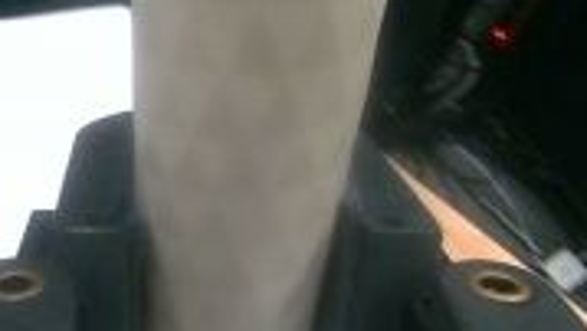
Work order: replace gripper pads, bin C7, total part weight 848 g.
What's the z-distance of point (447, 40) from the camera?
74.2 inches
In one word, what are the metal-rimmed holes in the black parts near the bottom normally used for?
Fastening
Of point (336, 145) and point (434, 136), which is a longer way from the camera?
point (434, 136)
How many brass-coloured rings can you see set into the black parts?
I can see two brass-coloured rings.
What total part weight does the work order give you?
The work order gives a total part weight of 848 g.
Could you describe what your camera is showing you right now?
A large pale beige piece with a faint diamond pattern fills the middle of my view, with black parts on either side of it. The area to the left is very bright, while the right is dark, with some cables, a small glowing red light and an orange-tan surface.
